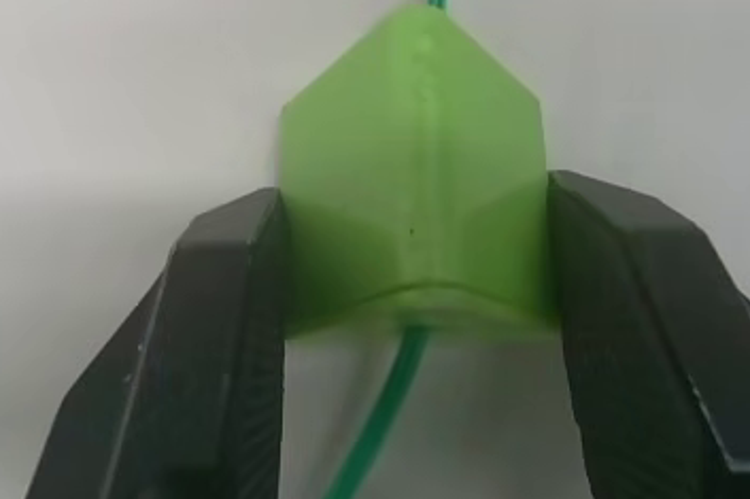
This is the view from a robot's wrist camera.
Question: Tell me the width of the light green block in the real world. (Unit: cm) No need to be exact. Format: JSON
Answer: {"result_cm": 3}

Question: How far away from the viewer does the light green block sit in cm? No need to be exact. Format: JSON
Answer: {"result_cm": 9}

